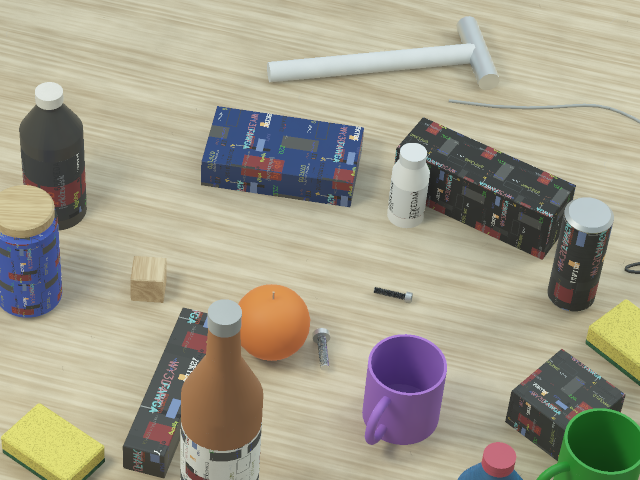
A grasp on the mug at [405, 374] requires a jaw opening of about 8 centimeters.
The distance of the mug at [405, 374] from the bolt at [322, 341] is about 10 centimeters.
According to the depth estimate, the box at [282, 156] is 219 centimeters from the camera.
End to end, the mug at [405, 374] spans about 11 centimeters.
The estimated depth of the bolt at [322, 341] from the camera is 203 centimeters.
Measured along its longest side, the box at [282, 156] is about 18 centimeters.
